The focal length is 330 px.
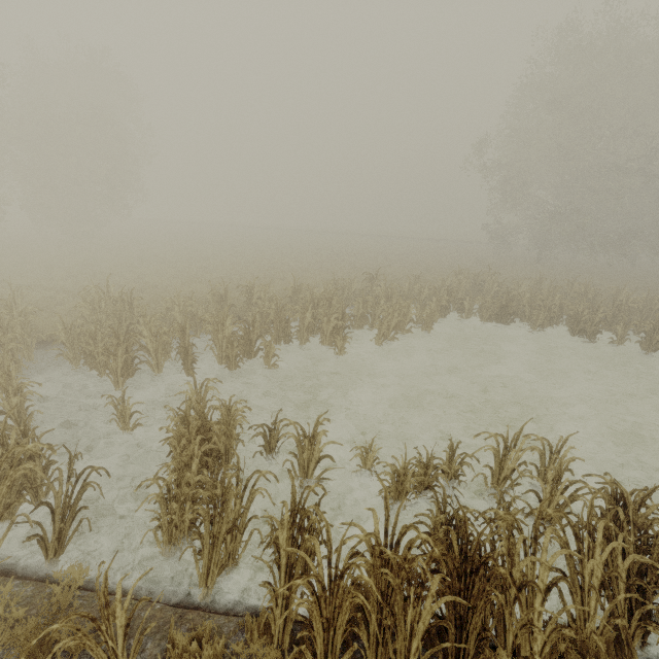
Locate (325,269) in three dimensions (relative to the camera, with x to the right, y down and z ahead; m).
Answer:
(-0.25, -4.16, 22.75)

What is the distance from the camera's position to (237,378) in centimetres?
993

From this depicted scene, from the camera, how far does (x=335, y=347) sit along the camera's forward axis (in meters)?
12.3

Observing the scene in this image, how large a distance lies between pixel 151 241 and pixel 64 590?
33944 mm

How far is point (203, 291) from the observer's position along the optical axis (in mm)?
15930

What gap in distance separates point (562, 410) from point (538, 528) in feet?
24.1

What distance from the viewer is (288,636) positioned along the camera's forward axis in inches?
142

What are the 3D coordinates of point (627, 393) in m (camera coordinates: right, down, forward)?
(9.80, 2.12, 10.84)

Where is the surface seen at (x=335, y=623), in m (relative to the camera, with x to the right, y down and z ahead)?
(0.06, 2.87, 3.21)

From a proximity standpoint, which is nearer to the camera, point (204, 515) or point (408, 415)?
point (204, 515)

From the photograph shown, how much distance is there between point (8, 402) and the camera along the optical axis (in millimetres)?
6562

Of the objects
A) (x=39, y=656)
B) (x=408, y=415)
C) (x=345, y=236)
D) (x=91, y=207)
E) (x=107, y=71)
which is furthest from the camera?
(x=345, y=236)

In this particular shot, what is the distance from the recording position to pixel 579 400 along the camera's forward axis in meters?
10.3

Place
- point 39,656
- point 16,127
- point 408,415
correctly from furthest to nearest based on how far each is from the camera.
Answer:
1. point 16,127
2. point 408,415
3. point 39,656

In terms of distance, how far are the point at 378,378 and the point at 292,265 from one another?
1580cm

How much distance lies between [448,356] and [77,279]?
1931 cm

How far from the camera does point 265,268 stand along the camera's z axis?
71.9ft

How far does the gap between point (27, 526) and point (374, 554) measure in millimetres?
5668

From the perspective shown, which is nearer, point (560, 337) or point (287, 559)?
point (287, 559)

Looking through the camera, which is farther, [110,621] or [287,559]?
[287,559]

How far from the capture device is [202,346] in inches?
455

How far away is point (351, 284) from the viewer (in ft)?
52.5
